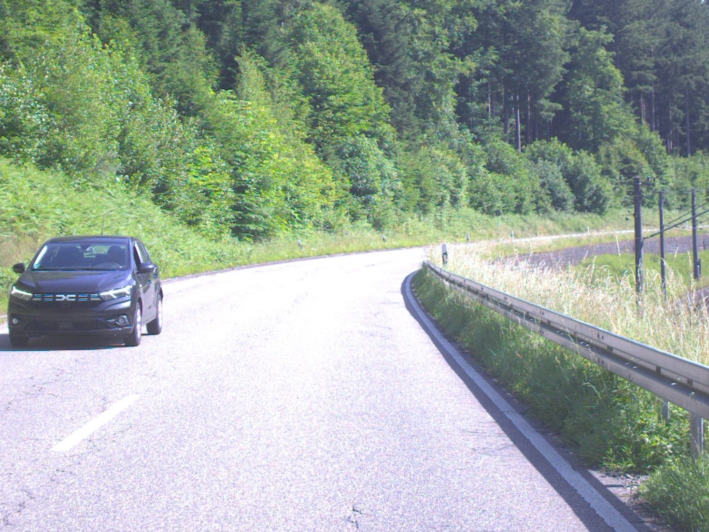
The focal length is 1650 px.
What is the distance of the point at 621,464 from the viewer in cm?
1084

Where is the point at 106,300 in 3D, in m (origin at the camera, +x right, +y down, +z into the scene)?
(-3.42, 0.47, 22.75)

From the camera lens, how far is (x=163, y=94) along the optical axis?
2869 inches

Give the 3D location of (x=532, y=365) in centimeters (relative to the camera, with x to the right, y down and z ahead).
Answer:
(179, 99, 1672)

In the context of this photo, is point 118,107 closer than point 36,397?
No

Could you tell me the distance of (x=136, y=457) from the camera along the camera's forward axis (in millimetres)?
11329

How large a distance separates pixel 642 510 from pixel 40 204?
96.8 ft

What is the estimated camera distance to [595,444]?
11.5 m

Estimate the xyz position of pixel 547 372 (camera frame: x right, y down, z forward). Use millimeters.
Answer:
(1836, 1003, 15798)

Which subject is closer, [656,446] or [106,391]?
[656,446]

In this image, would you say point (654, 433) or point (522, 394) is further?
point (522, 394)

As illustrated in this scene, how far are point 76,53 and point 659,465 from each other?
54322 millimetres

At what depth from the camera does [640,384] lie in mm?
13121

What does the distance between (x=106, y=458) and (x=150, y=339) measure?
11.8 m

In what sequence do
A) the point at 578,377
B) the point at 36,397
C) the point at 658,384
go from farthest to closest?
1. the point at 36,397
2. the point at 578,377
3. the point at 658,384

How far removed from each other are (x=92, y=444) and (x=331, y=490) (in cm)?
269

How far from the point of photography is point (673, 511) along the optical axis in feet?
29.8

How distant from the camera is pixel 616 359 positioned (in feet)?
42.8

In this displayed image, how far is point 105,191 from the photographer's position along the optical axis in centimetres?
5376

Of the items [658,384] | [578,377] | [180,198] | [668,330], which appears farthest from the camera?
[180,198]

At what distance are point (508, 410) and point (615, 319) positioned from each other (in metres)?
1.35

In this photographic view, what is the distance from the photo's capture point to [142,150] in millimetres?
66395

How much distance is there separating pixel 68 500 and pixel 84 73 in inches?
1865
